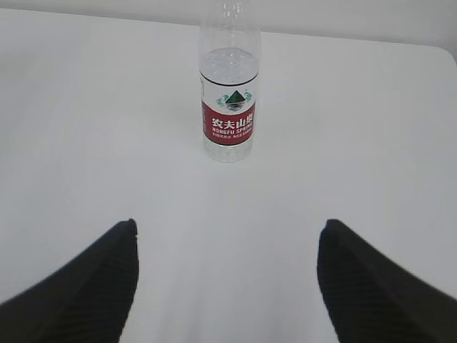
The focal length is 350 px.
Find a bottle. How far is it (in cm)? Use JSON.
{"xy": [229, 49], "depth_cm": 33.2}
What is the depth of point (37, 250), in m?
0.374
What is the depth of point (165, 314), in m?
0.336
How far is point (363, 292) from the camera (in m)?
0.086
